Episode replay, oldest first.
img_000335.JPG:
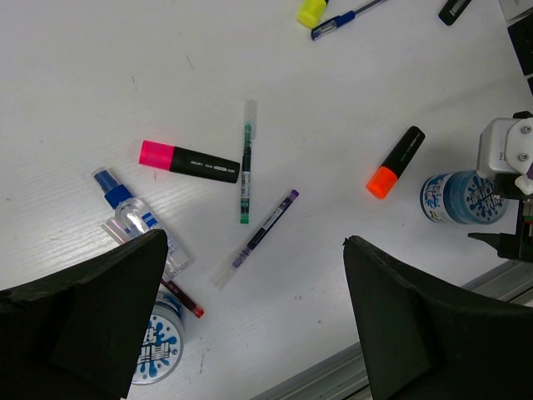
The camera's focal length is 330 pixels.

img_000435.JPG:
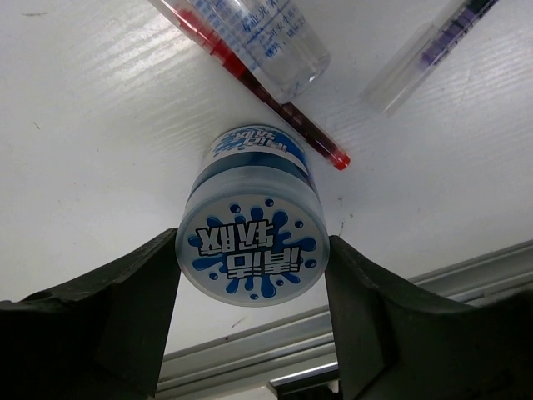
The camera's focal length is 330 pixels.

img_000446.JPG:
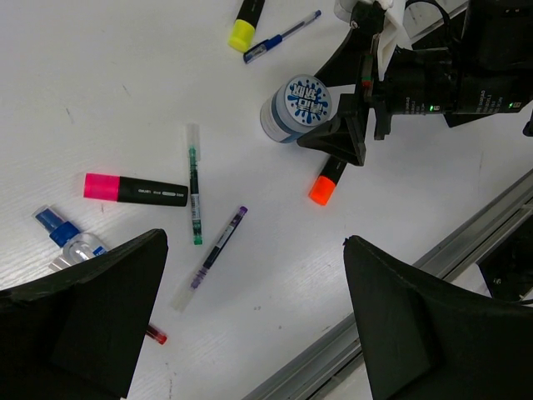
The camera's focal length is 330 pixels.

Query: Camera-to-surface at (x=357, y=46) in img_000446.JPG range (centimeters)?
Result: 33.0 cm
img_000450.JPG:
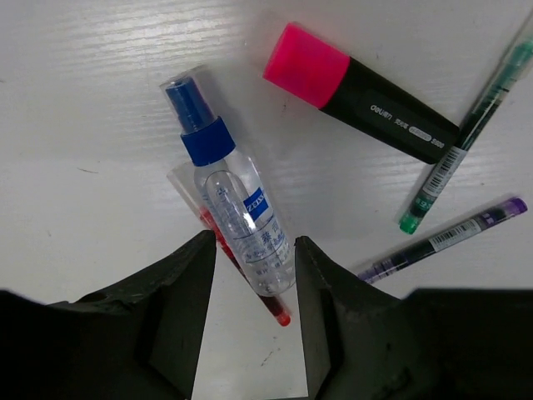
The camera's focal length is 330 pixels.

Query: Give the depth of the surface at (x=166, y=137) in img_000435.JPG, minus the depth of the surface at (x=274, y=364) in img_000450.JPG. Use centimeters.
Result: -9.8 cm
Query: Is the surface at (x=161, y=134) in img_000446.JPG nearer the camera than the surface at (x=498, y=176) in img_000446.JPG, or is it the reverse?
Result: the surface at (x=161, y=134) in img_000446.JPG
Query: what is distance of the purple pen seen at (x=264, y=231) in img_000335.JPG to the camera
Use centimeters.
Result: 36.8 cm
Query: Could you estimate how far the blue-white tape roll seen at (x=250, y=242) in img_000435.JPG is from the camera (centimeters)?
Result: 12.2 cm
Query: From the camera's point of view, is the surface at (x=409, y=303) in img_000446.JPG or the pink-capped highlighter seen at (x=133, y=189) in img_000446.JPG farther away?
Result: the pink-capped highlighter seen at (x=133, y=189) in img_000446.JPG
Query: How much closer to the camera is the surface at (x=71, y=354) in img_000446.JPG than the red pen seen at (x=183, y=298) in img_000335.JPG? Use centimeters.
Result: 27.0 cm
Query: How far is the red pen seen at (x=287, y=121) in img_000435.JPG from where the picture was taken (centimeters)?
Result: 17.2 cm
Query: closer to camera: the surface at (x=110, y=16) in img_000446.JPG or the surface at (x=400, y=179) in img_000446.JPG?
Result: the surface at (x=110, y=16) in img_000446.JPG
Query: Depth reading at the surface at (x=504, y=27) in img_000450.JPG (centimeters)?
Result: 15.3 cm
